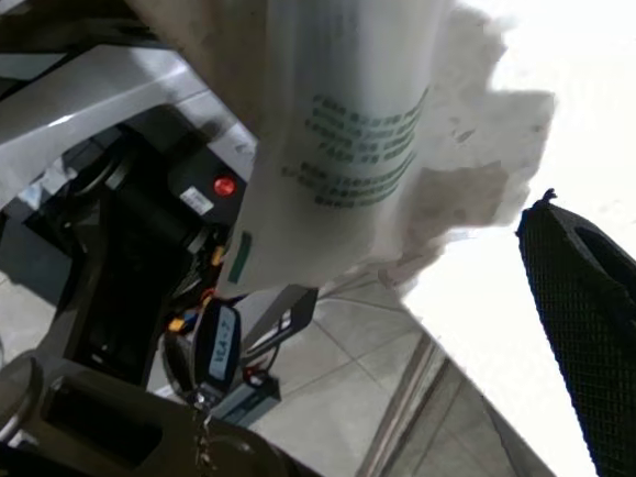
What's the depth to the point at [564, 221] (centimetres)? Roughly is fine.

12 centimeters

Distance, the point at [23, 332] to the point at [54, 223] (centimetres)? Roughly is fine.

39 centimeters

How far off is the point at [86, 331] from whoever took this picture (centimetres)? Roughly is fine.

77 centimeters

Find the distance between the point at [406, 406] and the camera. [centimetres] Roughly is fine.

159 centimeters

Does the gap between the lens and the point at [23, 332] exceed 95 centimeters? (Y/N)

Y

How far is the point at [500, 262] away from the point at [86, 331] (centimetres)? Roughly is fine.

69 centimeters

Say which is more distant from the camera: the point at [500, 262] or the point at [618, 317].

the point at [500, 262]

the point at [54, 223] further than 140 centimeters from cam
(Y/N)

N

